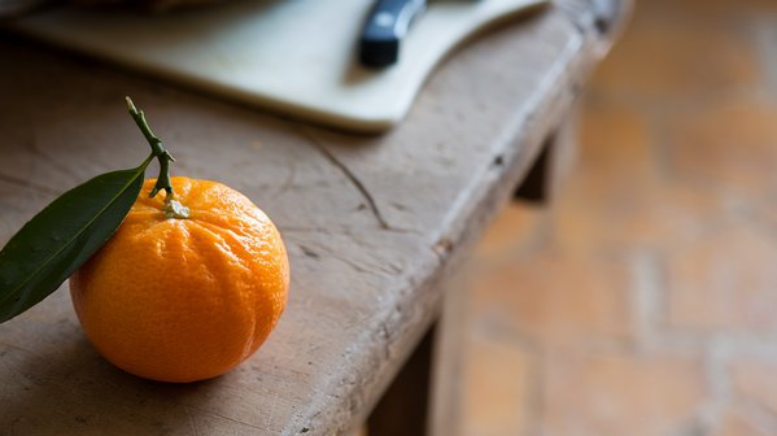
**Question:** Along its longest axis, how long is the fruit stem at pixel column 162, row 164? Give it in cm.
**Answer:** 3.8 cm

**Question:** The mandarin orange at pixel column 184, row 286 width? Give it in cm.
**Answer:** 6.3 cm

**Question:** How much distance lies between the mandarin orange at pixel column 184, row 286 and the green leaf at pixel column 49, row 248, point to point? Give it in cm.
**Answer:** 4.2 cm

